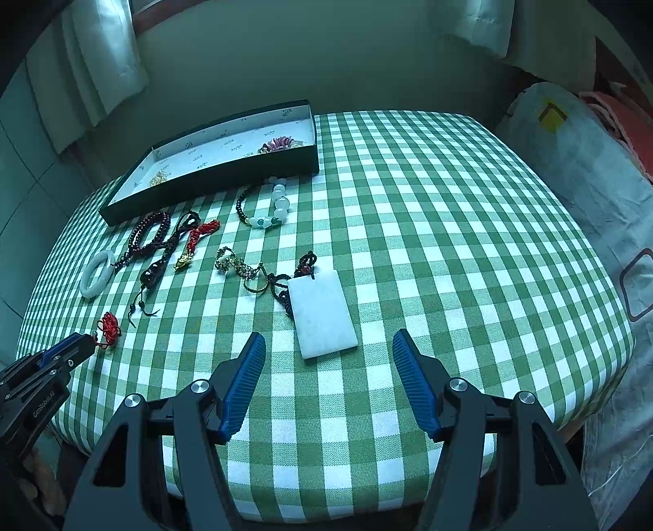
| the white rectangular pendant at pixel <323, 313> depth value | 15.3 centimeters |
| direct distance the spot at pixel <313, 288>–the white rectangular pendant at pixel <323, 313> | 1.8 centimeters |
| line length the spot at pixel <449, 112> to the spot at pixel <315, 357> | 76.6 centimeters |
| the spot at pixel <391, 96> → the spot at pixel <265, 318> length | 67.0 centimeters |
